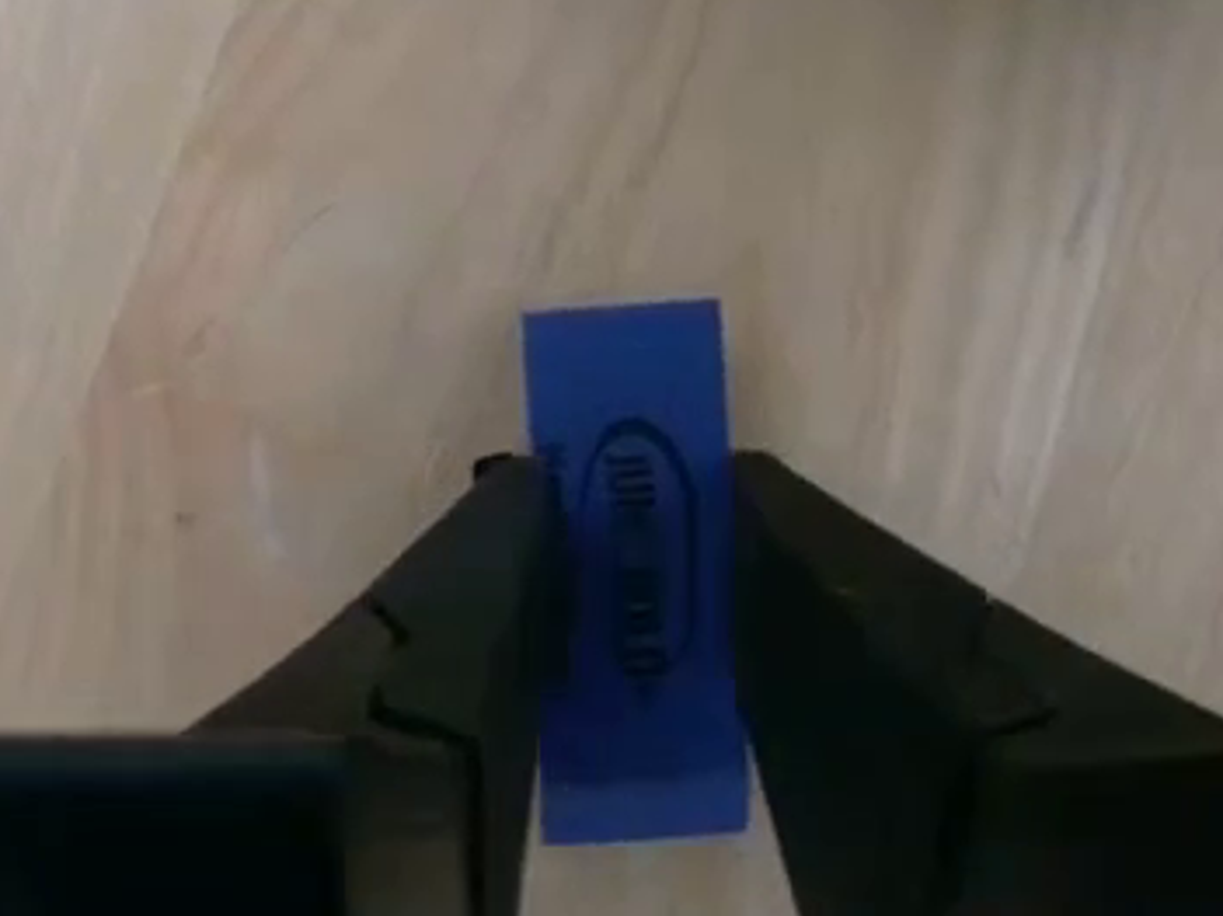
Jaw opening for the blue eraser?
1.3 centimetres
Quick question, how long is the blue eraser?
4.4 centimetres
